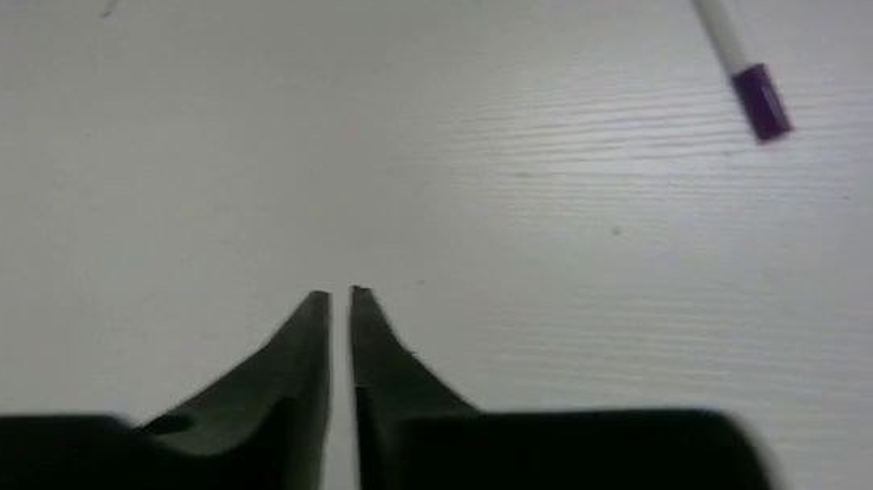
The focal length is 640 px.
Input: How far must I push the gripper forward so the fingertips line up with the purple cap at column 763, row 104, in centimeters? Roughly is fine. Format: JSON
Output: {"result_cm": 12}
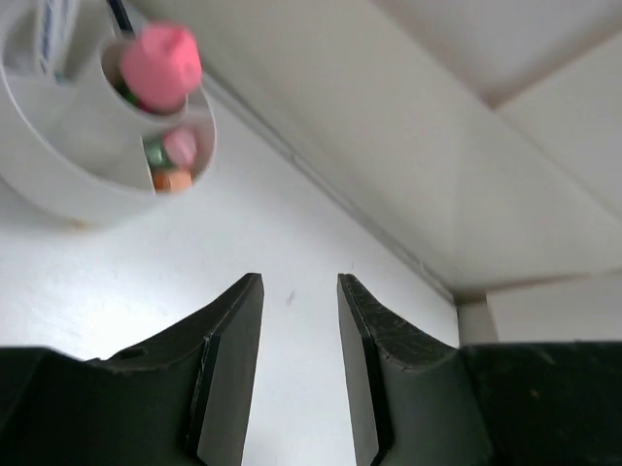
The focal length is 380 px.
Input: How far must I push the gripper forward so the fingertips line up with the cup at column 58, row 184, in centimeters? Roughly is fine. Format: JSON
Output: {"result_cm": 10}
